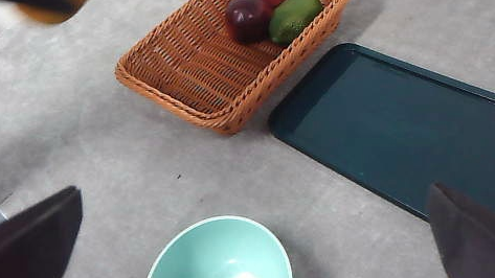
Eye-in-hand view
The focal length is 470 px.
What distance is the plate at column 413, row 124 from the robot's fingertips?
roughly 0.401 meters
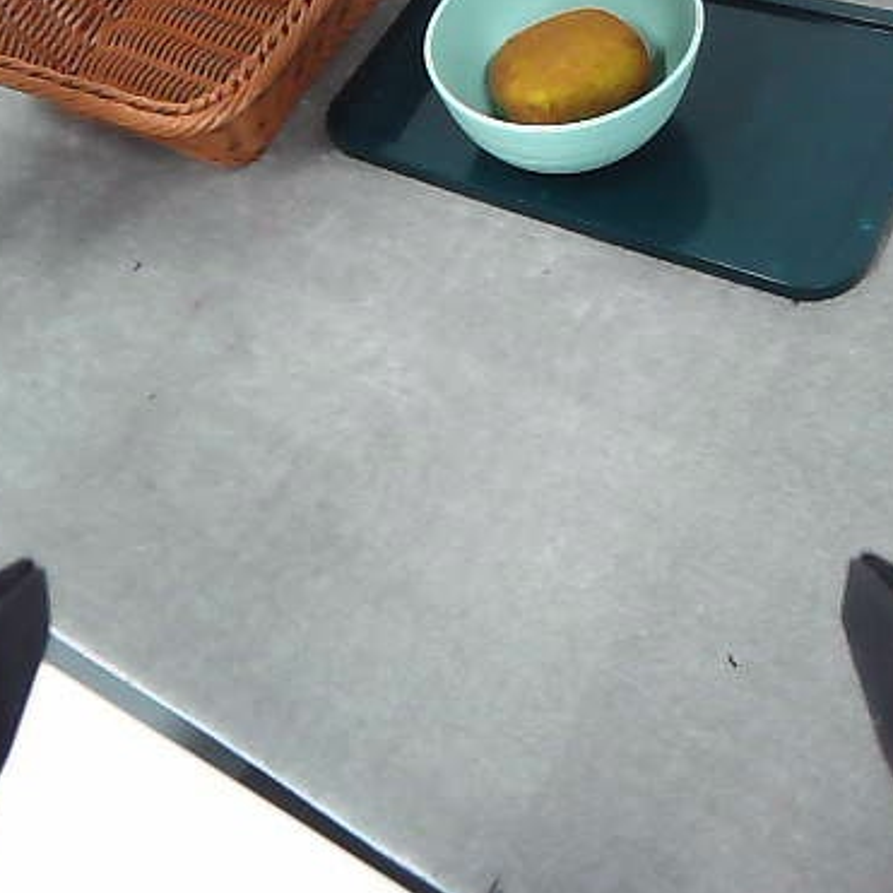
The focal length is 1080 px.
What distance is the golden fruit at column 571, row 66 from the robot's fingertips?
roughly 0.377 meters
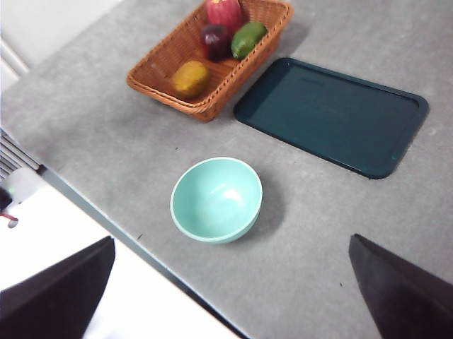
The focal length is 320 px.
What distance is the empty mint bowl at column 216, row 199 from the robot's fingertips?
roughly 0.329 meters
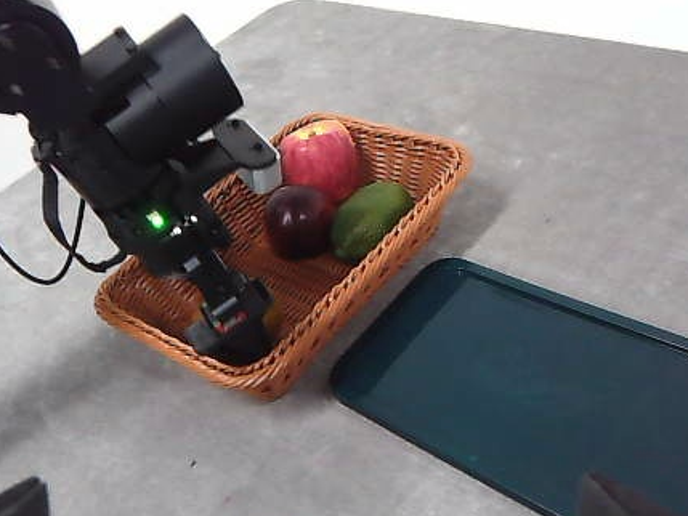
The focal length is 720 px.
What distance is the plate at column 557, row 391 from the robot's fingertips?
roughly 0.397 meters
